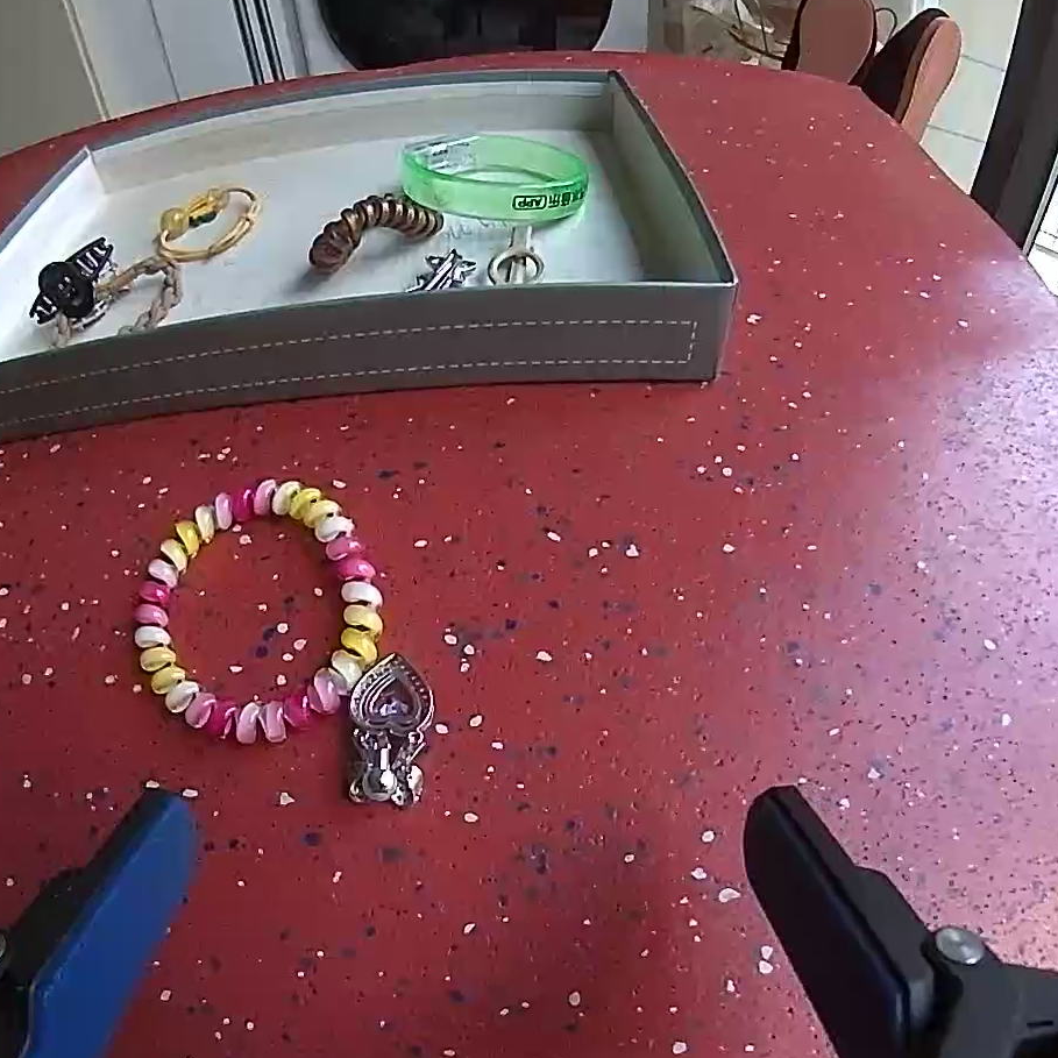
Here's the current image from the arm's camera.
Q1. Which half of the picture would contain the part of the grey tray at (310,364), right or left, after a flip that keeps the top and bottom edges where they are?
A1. right

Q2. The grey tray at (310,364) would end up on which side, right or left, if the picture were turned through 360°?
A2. left

